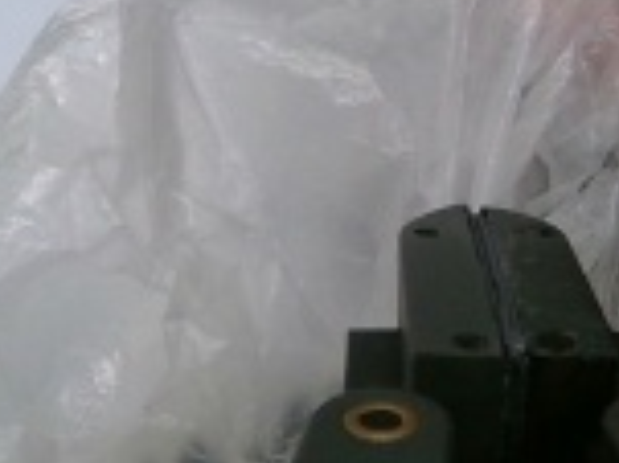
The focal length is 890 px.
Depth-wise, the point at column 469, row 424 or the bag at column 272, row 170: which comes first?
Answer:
The point at column 469, row 424
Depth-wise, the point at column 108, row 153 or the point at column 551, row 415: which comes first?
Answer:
The point at column 551, row 415
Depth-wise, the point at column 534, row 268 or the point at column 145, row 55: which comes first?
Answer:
The point at column 534, row 268
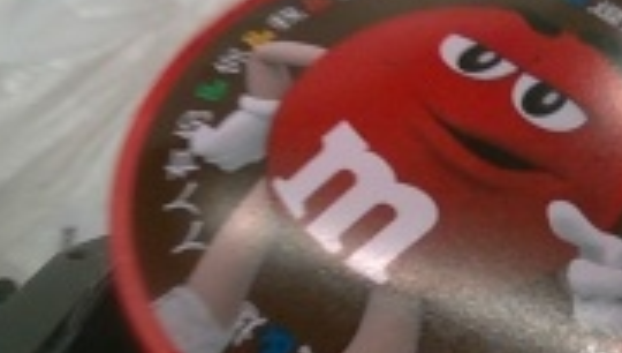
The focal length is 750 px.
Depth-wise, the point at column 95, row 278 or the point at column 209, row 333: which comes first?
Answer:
The point at column 209, row 333
